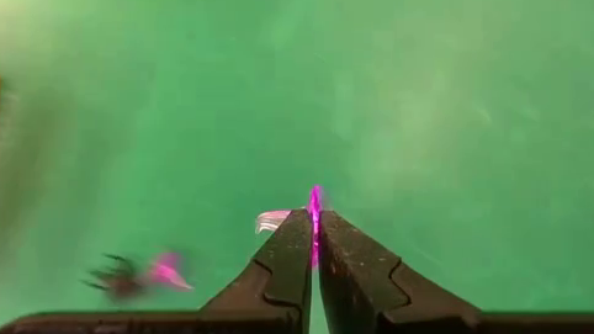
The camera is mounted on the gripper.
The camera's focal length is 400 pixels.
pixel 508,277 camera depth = 213 mm
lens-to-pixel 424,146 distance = 214 mm
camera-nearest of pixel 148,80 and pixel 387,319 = pixel 387,319
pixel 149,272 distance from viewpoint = 218 mm
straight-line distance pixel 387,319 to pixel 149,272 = 189 mm
